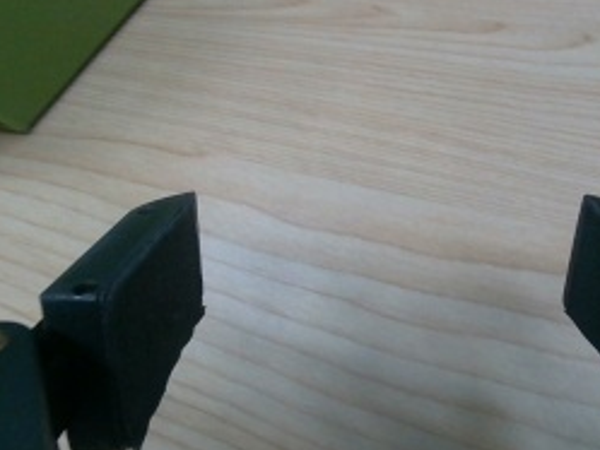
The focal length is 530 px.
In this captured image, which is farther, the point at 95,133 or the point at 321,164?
the point at 95,133

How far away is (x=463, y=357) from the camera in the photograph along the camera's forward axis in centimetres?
12.8

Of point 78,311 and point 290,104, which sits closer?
point 78,311

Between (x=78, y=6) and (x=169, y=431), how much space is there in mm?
160

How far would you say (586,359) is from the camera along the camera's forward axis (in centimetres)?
12.3

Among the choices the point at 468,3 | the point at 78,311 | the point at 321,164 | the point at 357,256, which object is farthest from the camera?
the point at 468,3

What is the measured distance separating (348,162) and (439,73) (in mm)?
55

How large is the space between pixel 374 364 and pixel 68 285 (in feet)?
0.272

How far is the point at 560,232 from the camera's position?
0.144 meters

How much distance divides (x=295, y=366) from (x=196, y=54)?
0.449 ft

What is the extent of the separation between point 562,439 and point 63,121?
7.36 inches

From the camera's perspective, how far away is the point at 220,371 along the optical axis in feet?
0.438

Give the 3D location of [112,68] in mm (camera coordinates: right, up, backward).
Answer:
(-75, 63, -212)

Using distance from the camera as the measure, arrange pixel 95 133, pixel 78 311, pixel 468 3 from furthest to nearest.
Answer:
pixel 468 3, pixel 95 133, pixel 78 311

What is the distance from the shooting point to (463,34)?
0.656 ft

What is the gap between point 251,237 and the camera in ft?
0.511

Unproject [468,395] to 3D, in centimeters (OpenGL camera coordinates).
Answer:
(4.0, -4.0, -12.2)

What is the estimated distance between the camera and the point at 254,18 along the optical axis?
22.2cm

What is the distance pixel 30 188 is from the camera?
0.582 ft

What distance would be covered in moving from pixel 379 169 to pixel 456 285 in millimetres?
46

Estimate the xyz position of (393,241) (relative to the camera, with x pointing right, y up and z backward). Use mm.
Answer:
(27, -5, -149)

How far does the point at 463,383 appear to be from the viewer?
124 millimetres

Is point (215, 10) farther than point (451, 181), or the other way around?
point (215, 10)
